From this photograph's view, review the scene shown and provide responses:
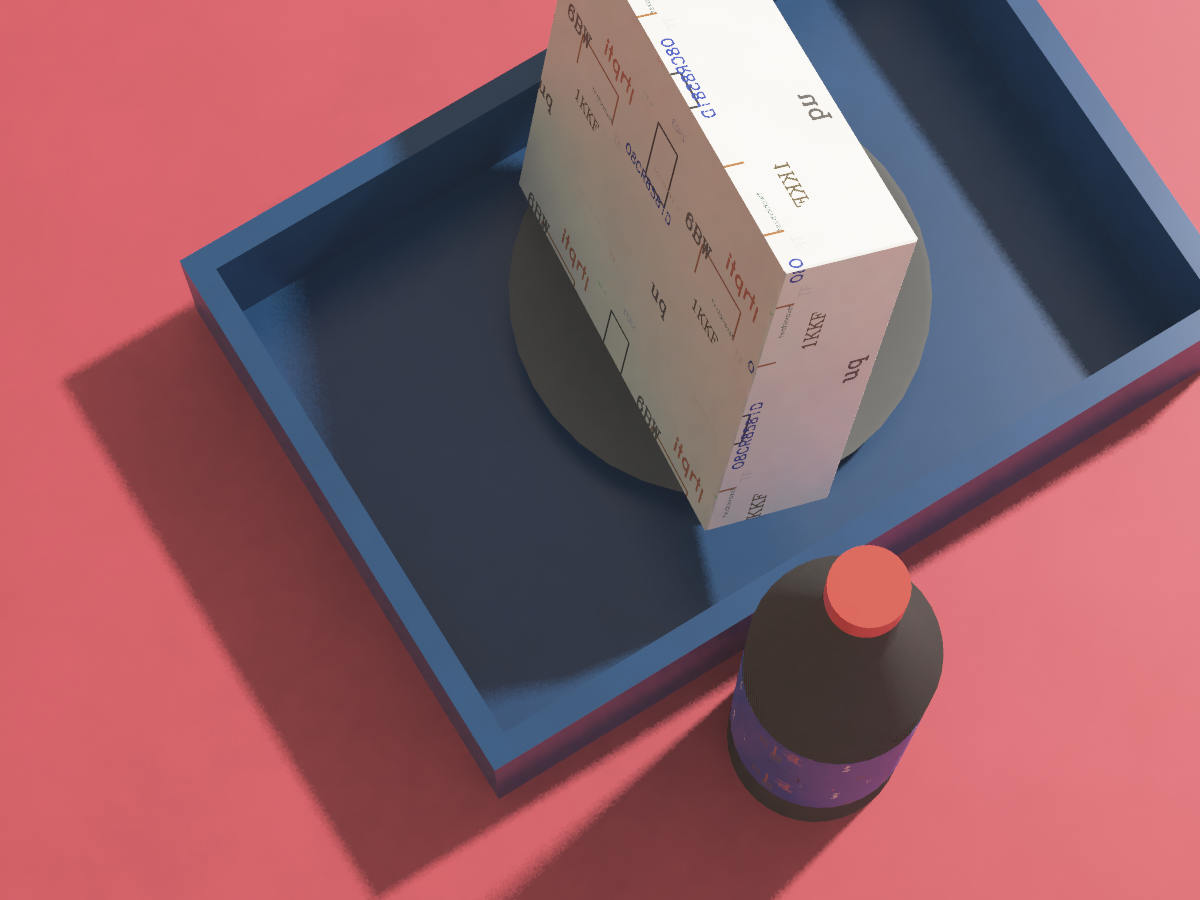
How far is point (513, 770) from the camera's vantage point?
4.840 ft

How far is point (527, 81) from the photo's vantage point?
5.006 ft

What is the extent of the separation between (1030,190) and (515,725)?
1.111ft

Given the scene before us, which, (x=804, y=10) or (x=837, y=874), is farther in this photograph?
(x=804, y=10)

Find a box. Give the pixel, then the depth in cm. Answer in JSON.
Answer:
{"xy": [717, 238], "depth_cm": 137.6}

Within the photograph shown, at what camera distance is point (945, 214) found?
1.59m

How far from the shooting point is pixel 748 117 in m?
1.37

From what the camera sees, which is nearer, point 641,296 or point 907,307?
point 641,296

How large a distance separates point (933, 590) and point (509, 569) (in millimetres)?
187

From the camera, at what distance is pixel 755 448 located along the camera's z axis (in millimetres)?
1421

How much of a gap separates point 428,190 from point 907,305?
0.22m

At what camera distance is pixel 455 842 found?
1516 millimetres

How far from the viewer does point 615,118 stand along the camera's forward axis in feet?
4.73

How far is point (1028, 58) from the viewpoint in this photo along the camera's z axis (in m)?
1.55

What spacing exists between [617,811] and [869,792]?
115 mm

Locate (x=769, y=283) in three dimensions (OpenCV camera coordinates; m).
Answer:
(0.065, -0.064, 1.341)

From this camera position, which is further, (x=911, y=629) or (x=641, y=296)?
(x=641, y=296)

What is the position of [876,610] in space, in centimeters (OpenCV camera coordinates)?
(9.8, 5.7, 123.6)
